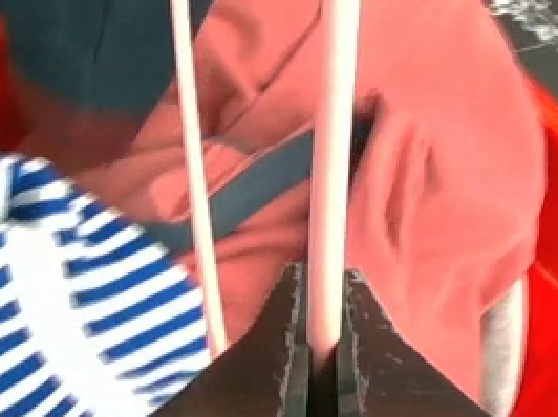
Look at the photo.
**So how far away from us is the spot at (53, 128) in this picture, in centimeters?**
28.3 cm

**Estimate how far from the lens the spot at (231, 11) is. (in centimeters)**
30.3 cm

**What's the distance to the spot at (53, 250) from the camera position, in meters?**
0.240 m

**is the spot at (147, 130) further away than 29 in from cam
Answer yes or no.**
no

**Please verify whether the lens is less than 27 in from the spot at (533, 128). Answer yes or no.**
yes

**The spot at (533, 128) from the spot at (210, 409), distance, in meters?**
0.305 m

